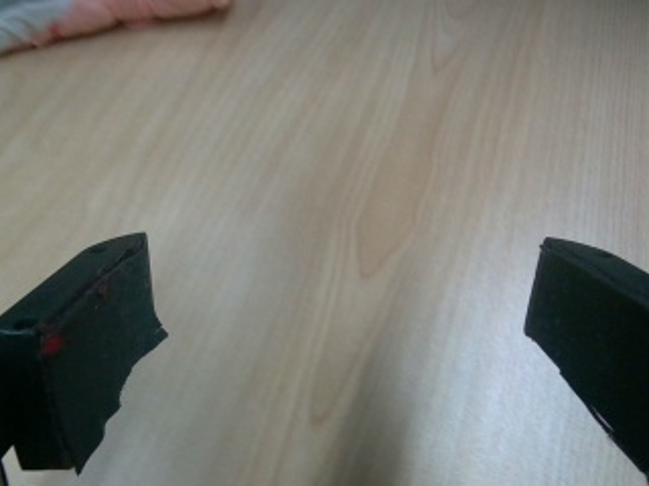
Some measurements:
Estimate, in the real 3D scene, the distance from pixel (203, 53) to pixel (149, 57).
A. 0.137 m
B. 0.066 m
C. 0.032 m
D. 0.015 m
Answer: C
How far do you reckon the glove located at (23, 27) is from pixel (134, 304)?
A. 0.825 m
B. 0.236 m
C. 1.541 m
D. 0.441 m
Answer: B
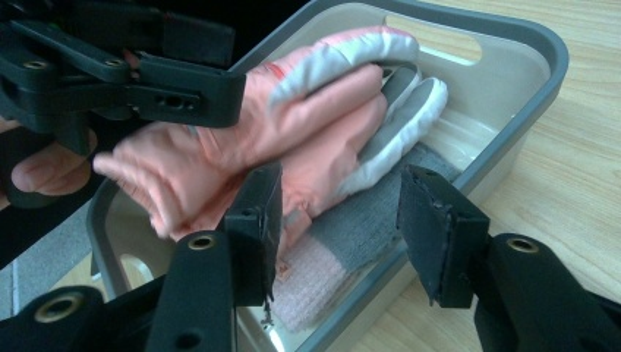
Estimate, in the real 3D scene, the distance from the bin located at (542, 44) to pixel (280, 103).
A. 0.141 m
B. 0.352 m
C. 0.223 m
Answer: A
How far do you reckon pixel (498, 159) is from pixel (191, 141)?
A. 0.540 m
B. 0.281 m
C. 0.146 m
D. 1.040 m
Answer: C
